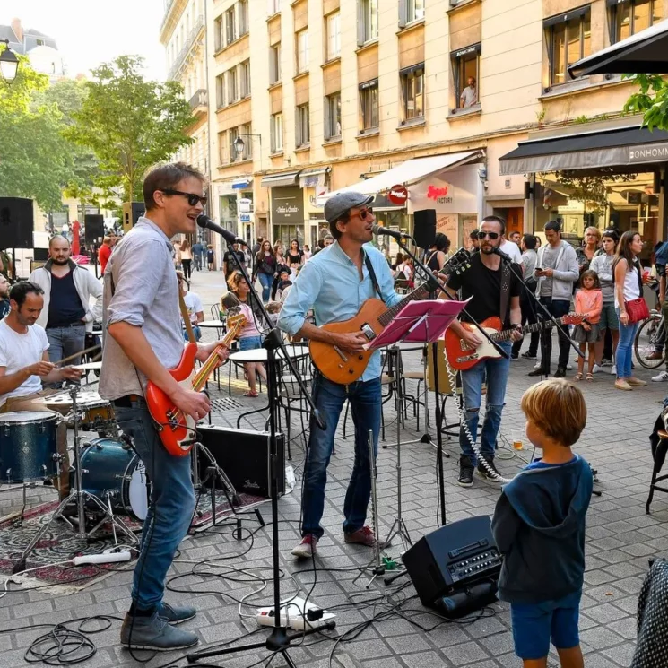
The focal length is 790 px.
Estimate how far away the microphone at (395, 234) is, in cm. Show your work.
Edge pixels: (372, 227), (412, 238)
Physical span parallel to the image plane ≈ 26.6 cm
Span in pixels = √((412 - 372)² + (238 - 227)²) = 41 px
Distance from the camera = focal length × physical span / span in pixels = 790 × 26.6 / 41 = 512.5 cm
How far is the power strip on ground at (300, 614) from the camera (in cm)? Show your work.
Edge pixels: (258, 609), (335, 618)
Physical span parallel to the image plane ≈ 37.8 cm
Span in pixels = √((335 - 258)² + (618 - 609)²) = 78 px
Distance from the camera = focal length × physical span / span in pixels = 790 × 37.8 / 78 = 382.8 cm
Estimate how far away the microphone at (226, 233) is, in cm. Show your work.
Edge pixels: (197, 217), (249, 247)
Physical span parallel to the image plane ≈ 27.1 cm
Span in pixels = √((249 - 197)² + (247 - 217)²) = 60 px
Distance from the camera = focal length × physical span / span in pixels = 790 × 27.1 / 60 = 356.8 cm
